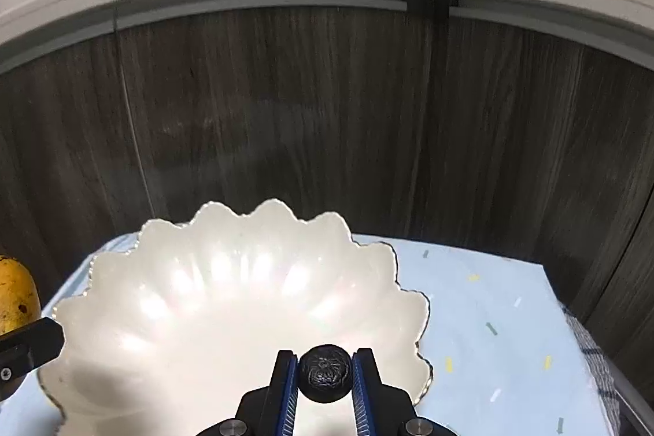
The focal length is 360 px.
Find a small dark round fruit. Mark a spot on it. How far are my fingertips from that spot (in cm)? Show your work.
Where the fingertips would meet: pixel (326, 364), depth ≈ 12.9 cm
Small dark round fruit: pixel (325, 373), depth ≈ 11.3 cm
Forward = object depth - fingertip depth = 11.3 - 12.9 = -1.6 cm
Right of the fingertips ≈ 0.0 cm
Down from the fingertips ≈ -0.2 cm
Distance = sqrt(forward^2 + right^2 + down^2) = sqrt((-1.6)^2 + 0.0^2 + (-0.2)^2) = 1.6 cm
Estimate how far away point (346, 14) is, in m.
0.39
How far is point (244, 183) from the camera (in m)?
0.49
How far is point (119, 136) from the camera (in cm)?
37.7
